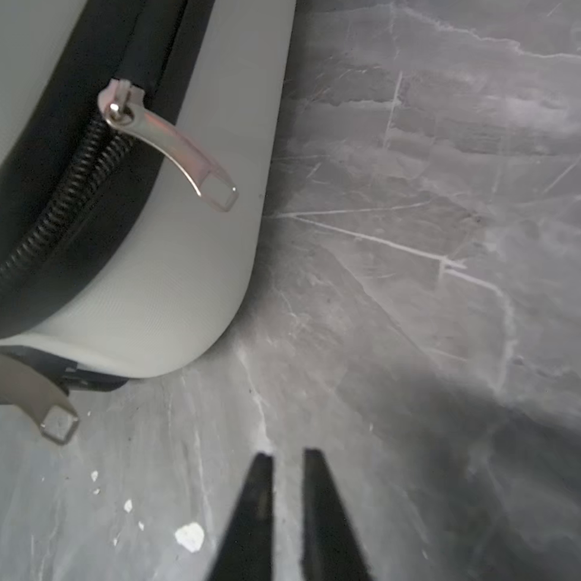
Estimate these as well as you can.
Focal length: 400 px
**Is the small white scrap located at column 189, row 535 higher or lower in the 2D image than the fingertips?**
Lower

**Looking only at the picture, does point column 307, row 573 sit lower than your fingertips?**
Yes

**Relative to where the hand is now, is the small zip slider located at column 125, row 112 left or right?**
Left

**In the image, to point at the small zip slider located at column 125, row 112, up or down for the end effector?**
Up

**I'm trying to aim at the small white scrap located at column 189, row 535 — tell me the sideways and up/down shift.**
1.3 inches left / 2.9 inches down

